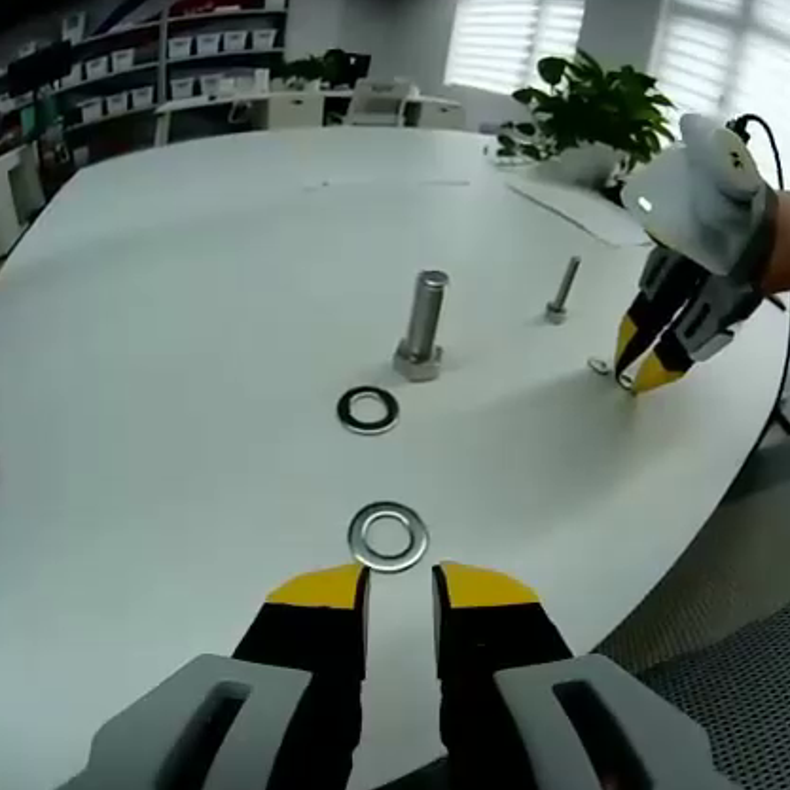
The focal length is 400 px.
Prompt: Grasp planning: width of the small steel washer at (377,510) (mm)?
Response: about 37 mm

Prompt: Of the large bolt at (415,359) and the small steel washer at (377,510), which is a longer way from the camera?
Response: the large bolt

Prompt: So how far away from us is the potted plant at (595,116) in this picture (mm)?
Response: about 693 mm

